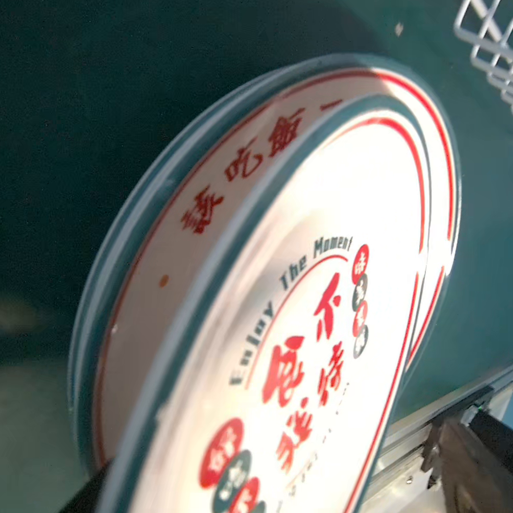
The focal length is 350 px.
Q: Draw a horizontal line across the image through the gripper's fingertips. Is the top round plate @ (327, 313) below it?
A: no
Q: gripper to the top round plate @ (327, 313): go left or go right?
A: right
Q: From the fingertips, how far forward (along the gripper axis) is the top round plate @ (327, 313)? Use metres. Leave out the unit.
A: 0.05
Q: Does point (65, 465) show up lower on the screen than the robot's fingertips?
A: yes
